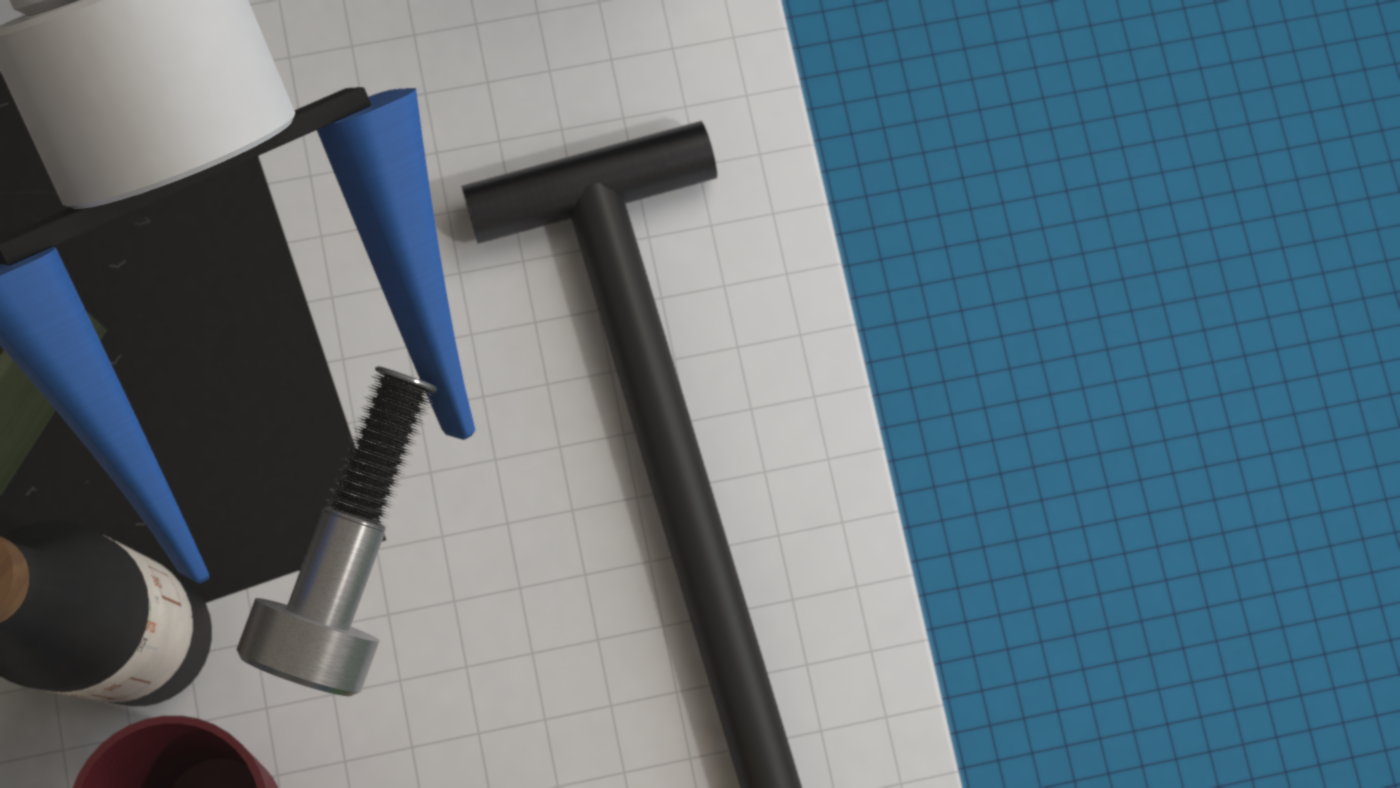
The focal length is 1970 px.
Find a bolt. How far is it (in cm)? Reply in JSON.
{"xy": [340, 557], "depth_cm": 56.5}
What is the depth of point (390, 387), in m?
0.573
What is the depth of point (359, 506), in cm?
56.9
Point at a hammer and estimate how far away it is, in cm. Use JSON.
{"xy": [656, 405], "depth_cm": 83.9}
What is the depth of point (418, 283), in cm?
56.5
